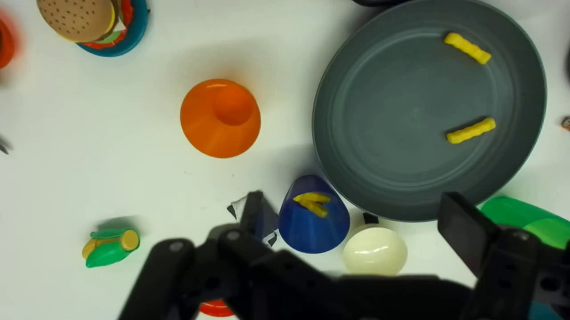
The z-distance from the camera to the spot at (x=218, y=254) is 11.1 cm.
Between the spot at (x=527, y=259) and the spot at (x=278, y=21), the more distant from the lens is the spot at (x=278, y=21).
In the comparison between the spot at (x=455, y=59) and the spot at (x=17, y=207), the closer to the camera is the spot at (x=455, y=59).
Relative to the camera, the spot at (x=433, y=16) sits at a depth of 34.0 cm.
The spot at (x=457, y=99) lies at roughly 37.9 cm from the camera.
